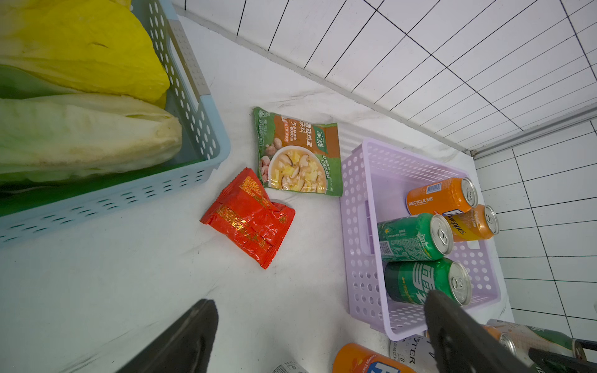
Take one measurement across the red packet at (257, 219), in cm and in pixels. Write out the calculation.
True size ≈ 9.9 cm
Edge pixels: (221, 192), (283, 238)
Size in the image = √((283 − 221)² + (238 − 192)²) = 77 px
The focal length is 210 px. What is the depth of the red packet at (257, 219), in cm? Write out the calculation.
Distance from the camera = focal length × true size / size in the image = 210 × 9.9 / 77 = 27.0 cm
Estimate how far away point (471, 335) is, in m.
0.065
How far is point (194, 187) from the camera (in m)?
0.254
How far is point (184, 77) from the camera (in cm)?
21.9
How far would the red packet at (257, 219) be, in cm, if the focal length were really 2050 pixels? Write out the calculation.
Distance from the camera = focal length × true size / size in the image = 2050 × 9.9 / 77 = 263.6 cm
